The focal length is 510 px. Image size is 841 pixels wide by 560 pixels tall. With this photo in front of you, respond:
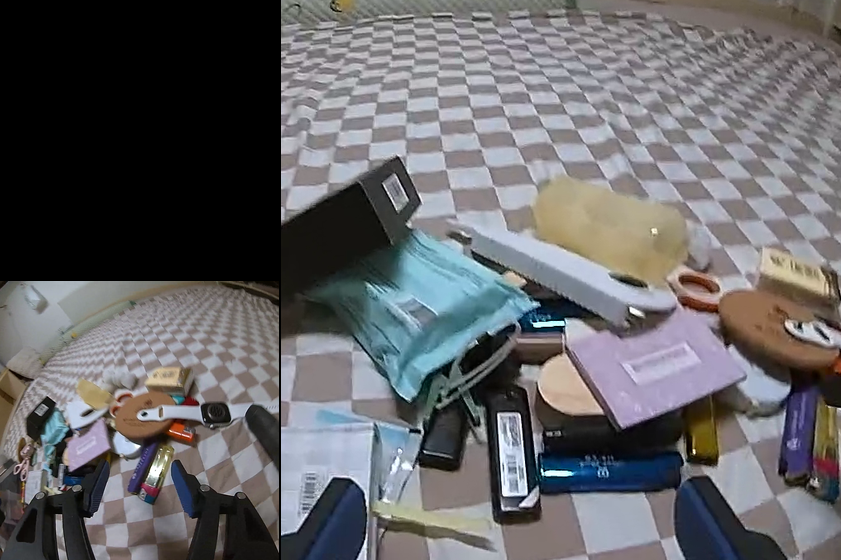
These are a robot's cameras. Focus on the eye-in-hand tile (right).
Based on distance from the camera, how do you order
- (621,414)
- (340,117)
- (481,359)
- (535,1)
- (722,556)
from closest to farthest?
(722,556)
(621,414)
(481,359)
(340,117)
(535,1)

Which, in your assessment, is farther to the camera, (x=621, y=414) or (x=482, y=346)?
(x=482, y=346)

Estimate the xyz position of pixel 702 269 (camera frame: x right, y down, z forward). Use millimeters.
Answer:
(118, -10, 416)

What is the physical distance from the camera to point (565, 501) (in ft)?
0.81

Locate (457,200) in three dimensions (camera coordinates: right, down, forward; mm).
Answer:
(-91, -72, 447)

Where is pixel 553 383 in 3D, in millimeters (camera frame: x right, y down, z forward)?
(-4, 58, 281)

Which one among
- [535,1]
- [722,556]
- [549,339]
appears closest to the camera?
[722,556]

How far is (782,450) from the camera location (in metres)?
0.28

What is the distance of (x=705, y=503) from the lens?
95 millimetres

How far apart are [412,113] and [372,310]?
37.6 centimetres

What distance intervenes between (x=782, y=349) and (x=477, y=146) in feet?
1.21

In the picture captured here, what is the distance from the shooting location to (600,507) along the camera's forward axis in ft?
0.81

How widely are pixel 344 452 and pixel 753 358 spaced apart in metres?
0.26

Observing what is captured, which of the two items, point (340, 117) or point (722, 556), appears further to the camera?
point (340, 117)

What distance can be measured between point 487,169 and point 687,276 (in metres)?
0.22

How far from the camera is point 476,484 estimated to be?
0.814 ft

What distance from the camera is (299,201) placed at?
16.95 inches

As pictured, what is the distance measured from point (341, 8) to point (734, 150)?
846 mm

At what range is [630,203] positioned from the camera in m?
0.36

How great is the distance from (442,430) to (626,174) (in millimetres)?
345

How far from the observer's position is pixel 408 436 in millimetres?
260

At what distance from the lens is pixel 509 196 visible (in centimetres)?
45.9

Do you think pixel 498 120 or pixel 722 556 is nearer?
pixel 722 556
